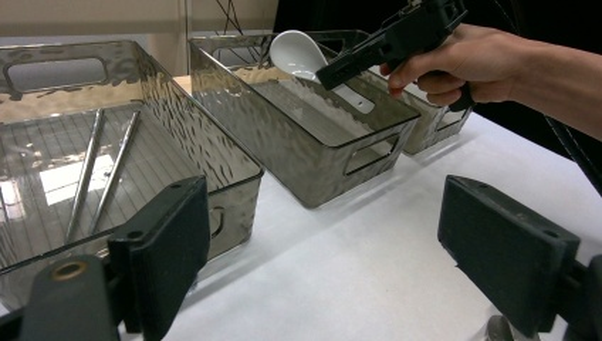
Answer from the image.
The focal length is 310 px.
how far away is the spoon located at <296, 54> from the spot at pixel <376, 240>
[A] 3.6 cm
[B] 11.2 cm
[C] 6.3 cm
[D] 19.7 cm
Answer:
D
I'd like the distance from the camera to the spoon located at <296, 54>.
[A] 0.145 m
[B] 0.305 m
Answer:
B
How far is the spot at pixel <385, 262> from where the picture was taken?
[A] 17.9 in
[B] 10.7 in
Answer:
B
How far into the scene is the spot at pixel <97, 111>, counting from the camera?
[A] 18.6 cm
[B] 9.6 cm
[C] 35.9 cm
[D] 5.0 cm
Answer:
C
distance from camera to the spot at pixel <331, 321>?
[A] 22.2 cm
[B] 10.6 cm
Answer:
A
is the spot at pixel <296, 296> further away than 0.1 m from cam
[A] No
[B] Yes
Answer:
B
